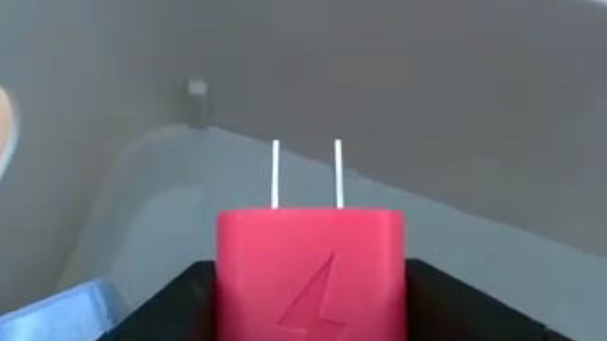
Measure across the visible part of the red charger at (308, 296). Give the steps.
Physical size ≈ 3.1 cm
Edge pixels: (217, 296), (404, 296)
Size in the image = 404 − 217 = 187 px
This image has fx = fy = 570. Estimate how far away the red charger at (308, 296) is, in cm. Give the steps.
Distance from the camera = focal length × physical size ÷ size in the image = 570 × 3.1 ÷ 187 = 9.4 cm
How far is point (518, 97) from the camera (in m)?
0.111
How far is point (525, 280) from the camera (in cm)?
15.8
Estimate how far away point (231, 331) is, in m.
0.092
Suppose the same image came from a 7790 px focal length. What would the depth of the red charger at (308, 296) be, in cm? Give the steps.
Distance from the camera = focal length × physical size ÷ size in the image = 7790 × 3.1 ÷ 187 = 129.1 cm
